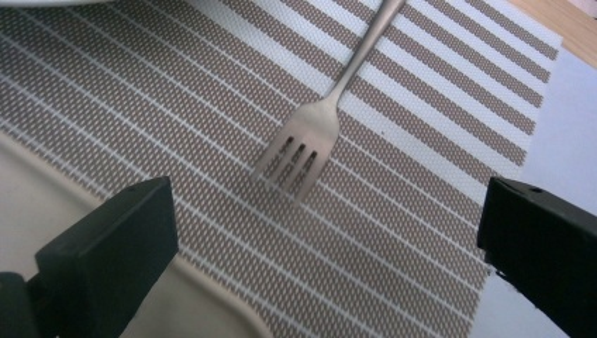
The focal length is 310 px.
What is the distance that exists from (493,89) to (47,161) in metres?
0.214

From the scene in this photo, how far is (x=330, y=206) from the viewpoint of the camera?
12.6 cm

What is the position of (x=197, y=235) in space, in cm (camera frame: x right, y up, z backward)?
(-3.6, -2.4, -11.0)

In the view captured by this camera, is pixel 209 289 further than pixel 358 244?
No

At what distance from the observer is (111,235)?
0.060 m

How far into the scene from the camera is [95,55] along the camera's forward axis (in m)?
0.123

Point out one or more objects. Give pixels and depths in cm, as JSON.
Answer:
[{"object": "striped placemat", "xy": [423, 175], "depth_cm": 14.2}, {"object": "metal fork", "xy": [310, 138], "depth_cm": 13.1}]

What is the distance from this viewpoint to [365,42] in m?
0.156

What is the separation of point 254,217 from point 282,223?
1.1 cm

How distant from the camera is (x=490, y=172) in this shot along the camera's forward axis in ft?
0.502

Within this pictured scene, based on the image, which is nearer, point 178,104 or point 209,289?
point 209,289

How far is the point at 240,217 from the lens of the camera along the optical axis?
4.56 inches

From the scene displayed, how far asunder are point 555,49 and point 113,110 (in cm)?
26.0

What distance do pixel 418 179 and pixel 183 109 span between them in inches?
4.23

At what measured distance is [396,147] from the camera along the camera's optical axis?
0.471 feet

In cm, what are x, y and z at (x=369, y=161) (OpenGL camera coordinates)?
(3.2, 0.3, -13.7)

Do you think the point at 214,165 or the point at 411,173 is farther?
the point at 411,173

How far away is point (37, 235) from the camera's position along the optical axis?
0.315 feet
